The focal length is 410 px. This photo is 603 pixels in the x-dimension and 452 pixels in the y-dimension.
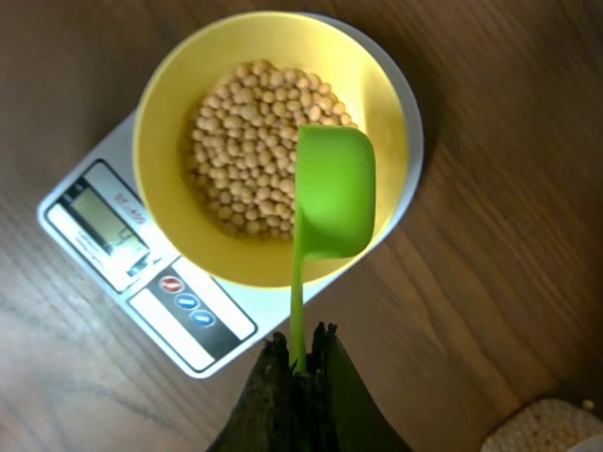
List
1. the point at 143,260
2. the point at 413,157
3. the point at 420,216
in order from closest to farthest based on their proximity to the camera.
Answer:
the point at 413,157 < the point at 143,260 < the point at 420,216

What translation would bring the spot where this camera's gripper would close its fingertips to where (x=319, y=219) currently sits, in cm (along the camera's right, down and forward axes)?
(0.8, -3.6, 2.1)

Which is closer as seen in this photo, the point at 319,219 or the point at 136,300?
the point at 319,219

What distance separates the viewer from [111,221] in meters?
0.24

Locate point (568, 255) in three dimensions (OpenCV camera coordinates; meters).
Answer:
(0.181, 0.020, 0.280)

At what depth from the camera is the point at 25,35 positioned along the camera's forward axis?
237 mm

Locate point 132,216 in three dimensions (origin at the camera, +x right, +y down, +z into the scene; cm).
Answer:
(-10.1, -0.6, 24.0)

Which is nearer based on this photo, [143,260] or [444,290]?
[143,260]

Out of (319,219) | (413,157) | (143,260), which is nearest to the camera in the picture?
(319,219)

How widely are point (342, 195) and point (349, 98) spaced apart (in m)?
0.11

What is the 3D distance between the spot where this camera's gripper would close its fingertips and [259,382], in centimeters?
1.9

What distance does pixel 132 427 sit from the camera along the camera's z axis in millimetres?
288

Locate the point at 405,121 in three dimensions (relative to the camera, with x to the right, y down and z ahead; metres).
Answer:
(0.044, -0.044, 0.173)

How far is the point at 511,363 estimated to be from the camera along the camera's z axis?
0.961 ft

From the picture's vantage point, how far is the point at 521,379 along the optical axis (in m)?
0.30

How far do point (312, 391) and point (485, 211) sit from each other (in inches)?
9.25

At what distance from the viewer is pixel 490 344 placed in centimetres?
28.9

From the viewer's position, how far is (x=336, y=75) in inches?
7.84

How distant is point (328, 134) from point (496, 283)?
21.2 centimetres

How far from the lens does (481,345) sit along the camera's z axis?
0.29 m

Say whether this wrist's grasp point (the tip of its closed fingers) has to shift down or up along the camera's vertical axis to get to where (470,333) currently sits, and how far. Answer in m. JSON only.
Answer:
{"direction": "down", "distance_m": 0.041}

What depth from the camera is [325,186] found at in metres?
0.12

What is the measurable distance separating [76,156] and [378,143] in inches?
7.36

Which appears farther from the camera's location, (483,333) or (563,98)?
(483,333)

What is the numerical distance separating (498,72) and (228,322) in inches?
9.04

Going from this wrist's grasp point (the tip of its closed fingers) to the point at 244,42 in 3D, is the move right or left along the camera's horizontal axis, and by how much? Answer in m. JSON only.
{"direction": "left", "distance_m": 0.022}

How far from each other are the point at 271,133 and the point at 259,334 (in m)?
0.13
